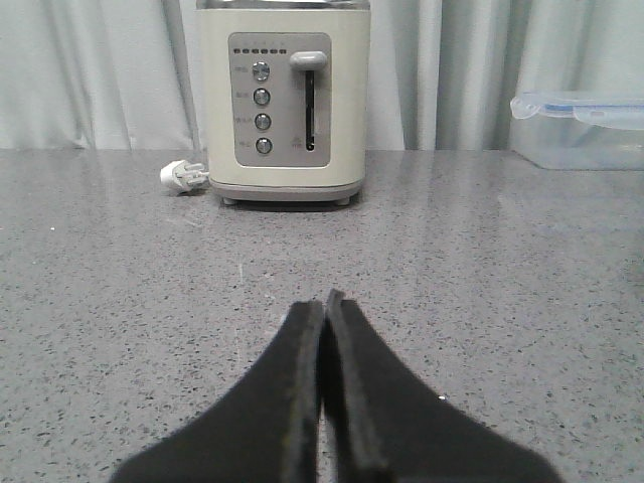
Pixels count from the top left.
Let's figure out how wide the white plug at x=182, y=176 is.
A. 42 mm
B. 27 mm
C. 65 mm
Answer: A
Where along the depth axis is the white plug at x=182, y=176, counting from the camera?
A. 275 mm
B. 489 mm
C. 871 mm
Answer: B
